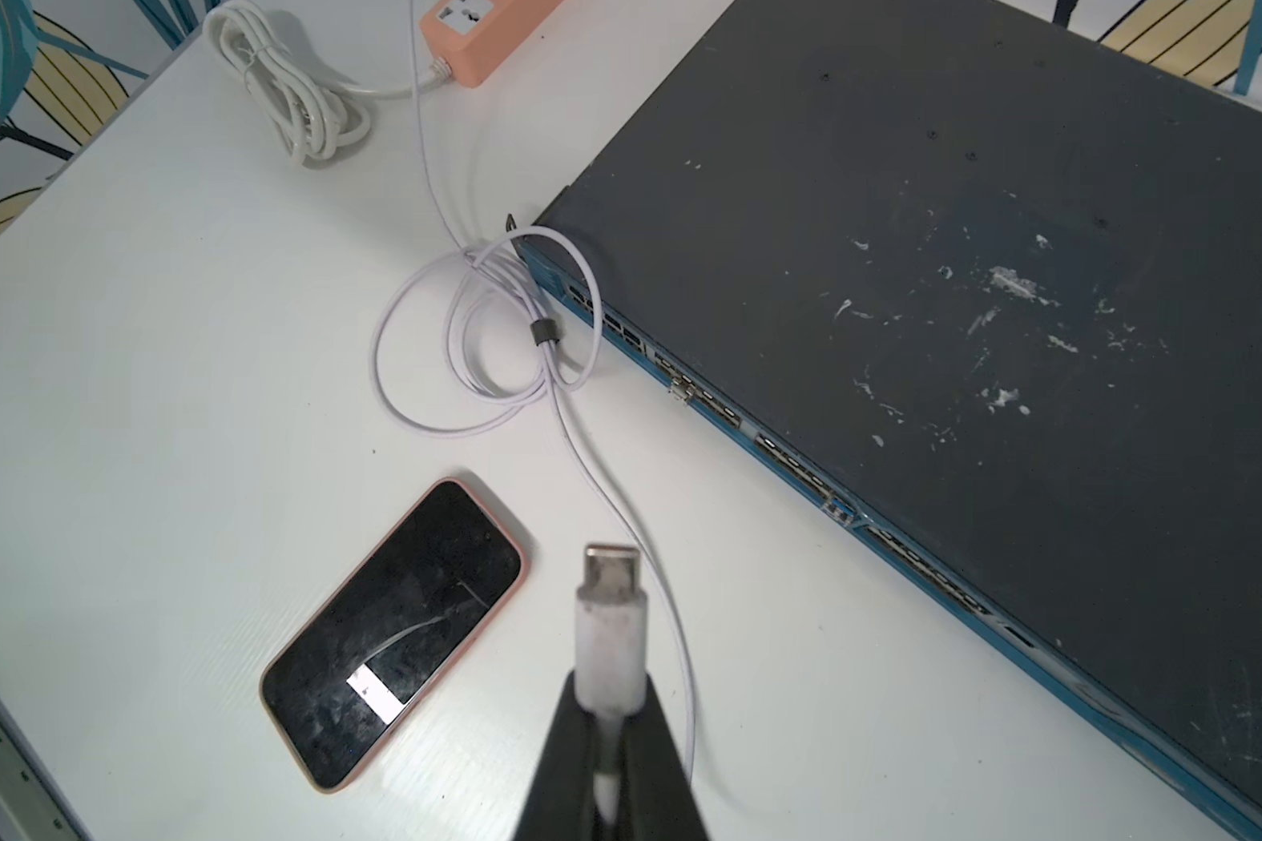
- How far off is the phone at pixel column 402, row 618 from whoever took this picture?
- 29.2 cm.
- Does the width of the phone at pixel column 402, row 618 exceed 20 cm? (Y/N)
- N.
